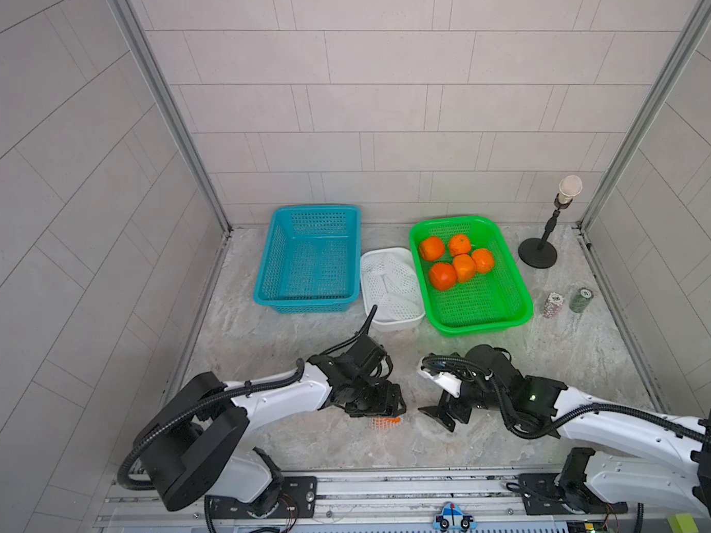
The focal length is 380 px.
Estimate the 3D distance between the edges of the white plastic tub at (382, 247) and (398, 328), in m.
0.24
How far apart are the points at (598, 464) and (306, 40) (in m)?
1.00
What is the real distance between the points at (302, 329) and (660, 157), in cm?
100.0
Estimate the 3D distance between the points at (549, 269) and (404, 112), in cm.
61.1
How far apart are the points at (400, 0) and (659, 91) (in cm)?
64.4
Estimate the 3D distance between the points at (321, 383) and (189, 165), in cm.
77.7
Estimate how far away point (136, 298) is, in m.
0.84
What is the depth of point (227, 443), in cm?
42.9
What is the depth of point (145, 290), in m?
0.86
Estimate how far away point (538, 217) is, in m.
1.25
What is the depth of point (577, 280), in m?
1.09
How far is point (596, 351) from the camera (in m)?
0.94
